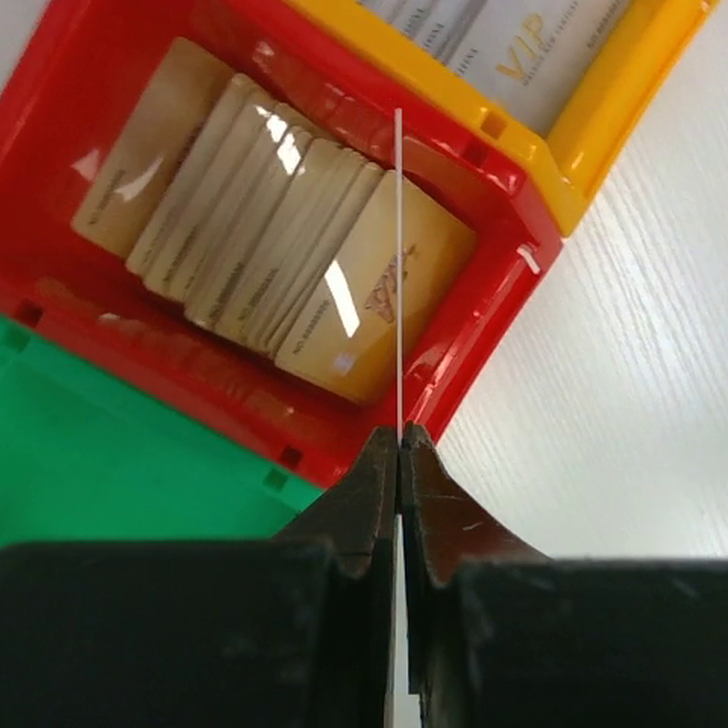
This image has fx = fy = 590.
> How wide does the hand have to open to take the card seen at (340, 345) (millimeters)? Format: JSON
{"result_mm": 47}
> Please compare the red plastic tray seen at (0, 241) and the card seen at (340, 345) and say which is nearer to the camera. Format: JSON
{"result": "red plastic tray"}
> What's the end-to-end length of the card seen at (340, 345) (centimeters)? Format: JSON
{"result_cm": 8.8}
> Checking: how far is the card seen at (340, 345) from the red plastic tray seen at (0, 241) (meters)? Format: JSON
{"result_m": 0.122}
